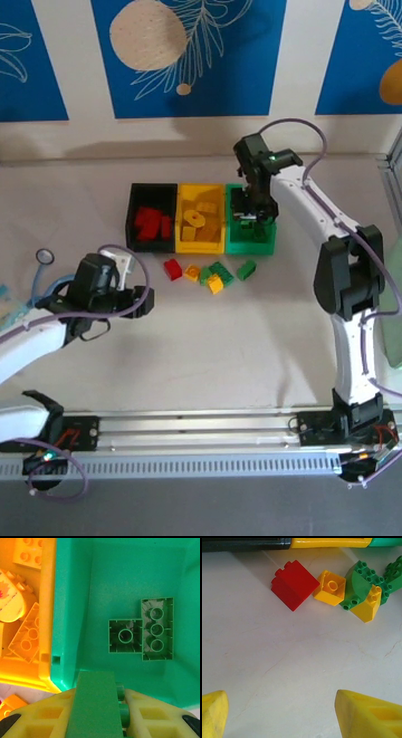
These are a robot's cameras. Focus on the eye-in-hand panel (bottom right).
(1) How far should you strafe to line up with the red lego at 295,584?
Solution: I'd say 1.5 centimeters right.
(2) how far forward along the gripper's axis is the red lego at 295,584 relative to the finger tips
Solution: 11.0 centimeters.
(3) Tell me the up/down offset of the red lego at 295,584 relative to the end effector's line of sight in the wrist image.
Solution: Roughly 4.8 centimeters up.
